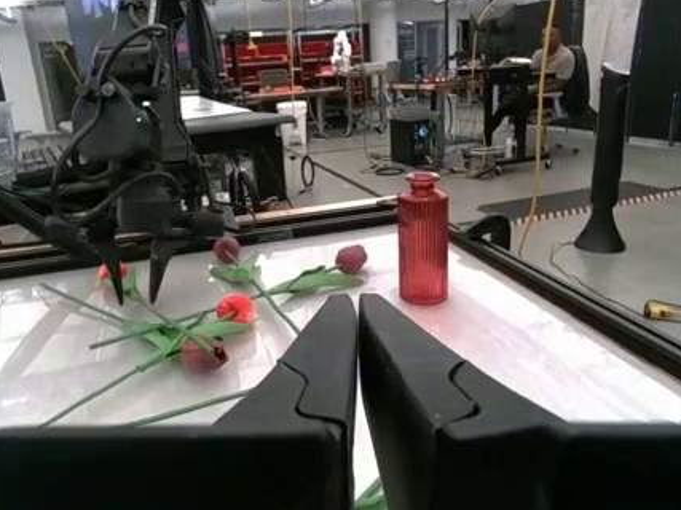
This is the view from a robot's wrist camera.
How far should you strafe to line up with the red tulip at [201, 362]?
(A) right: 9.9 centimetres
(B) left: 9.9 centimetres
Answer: B
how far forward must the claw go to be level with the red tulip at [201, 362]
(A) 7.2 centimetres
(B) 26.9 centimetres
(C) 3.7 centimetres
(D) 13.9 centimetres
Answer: B
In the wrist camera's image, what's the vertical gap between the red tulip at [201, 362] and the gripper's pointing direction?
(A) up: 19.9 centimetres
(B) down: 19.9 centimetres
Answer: B
